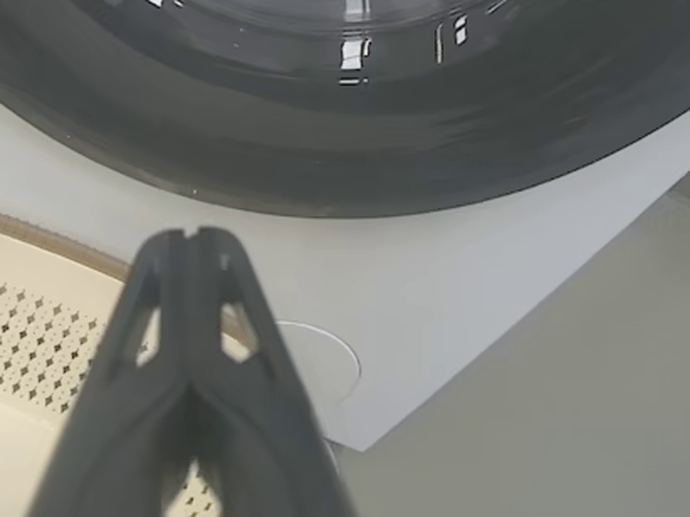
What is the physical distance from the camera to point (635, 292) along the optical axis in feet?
3.620

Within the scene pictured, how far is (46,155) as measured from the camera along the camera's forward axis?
1.488ft

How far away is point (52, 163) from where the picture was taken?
0.457 metres

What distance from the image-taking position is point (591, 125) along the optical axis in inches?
16.37

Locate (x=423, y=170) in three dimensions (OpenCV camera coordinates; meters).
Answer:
(0.039, -0.044, 0.424)

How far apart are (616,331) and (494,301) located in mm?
519

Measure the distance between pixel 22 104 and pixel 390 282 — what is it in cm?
25.6

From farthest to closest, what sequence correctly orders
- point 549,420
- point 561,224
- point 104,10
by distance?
1. point 549,420
2. point 561,224
3. point 104,10

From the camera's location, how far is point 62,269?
0.485 m

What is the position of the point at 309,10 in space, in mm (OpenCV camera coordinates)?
(-17, -126, 407)

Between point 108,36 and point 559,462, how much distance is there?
1.998 ft

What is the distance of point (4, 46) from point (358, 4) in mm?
180

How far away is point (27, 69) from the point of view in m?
0.374

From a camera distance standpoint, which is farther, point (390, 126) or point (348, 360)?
point (348, 360)

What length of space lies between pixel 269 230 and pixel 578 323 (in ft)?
1.891

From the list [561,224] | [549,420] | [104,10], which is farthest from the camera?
[549,420]

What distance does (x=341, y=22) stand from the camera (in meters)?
0.409

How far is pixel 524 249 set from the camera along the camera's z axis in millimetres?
518

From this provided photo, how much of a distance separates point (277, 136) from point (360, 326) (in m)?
0.193

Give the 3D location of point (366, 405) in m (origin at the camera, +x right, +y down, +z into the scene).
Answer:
(0.013, 0.105, 0.625)

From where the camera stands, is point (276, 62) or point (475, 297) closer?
point (276, 62)

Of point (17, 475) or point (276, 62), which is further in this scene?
point (17, 475)

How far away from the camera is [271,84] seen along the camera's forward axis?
1.297ft
